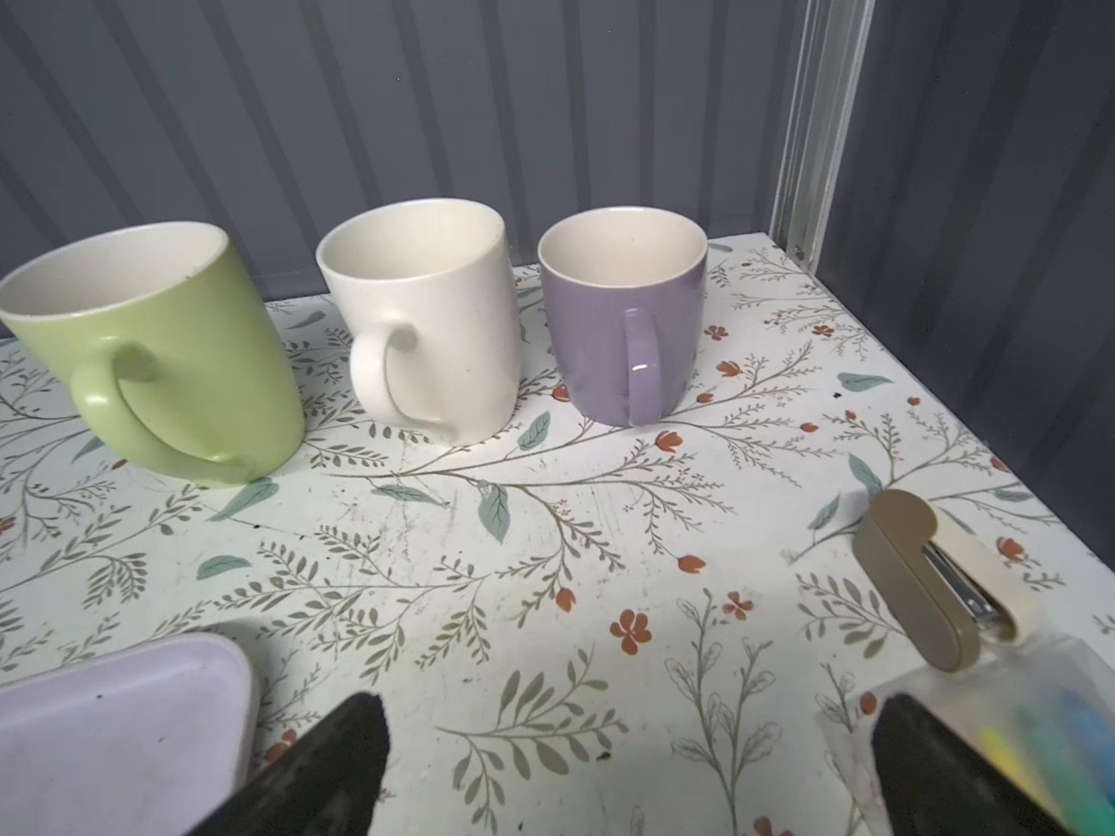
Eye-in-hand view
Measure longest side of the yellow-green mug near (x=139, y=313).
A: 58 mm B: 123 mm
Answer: B
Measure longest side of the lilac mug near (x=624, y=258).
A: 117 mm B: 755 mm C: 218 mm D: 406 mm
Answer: A
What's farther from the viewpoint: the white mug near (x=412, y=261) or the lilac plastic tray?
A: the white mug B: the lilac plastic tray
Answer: A
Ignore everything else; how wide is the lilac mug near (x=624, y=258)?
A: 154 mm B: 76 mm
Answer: B
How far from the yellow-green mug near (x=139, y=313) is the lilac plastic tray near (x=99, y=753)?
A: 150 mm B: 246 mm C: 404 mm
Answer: A
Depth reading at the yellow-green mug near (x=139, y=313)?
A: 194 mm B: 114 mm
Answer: A
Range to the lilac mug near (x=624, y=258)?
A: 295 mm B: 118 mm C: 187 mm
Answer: A
